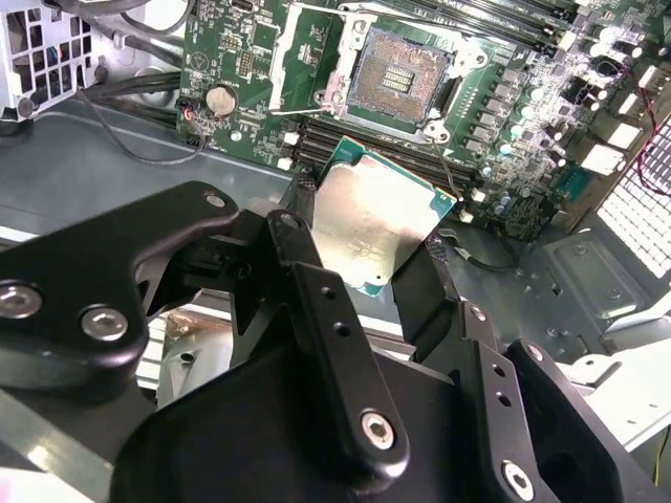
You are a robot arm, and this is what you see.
Operator: How far into the scene is the spot at column 336, row 377, counting from the camera? (in cm)
Robot: ~6.7 cm
Operator: Let me know the depth of the spot at column 394, row 116. (in cm)
Robot: ~29.5 cm
Operator: Calculate the distance from the spot at column 626, row 214 to the spot at column 194, row 485. (in cm)
Robot: ~30.6 cm
Operator: Who is nearer to the camera, the spot at column 626, row 214 or the spot at column 194, row 485?
Robot: The spot at column 194, row 485
Operator: What's the distance from my viewpoint to the spot at column 364, row 318? (in cm)
Robot: ~20.7 cm
Operator: Is the spot at column 645, row 350 less than 54 cm out from the lens? True or false?
Robot: True
